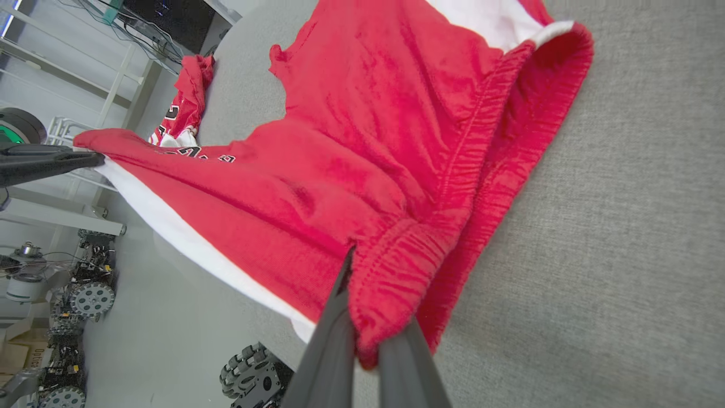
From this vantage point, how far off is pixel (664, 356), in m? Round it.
0.09 m
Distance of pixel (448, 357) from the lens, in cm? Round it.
14 cm
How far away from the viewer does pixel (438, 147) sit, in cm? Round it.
16 cm
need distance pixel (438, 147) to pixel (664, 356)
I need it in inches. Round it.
5 in
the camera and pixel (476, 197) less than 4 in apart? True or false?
False
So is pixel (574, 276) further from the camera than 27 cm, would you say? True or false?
False
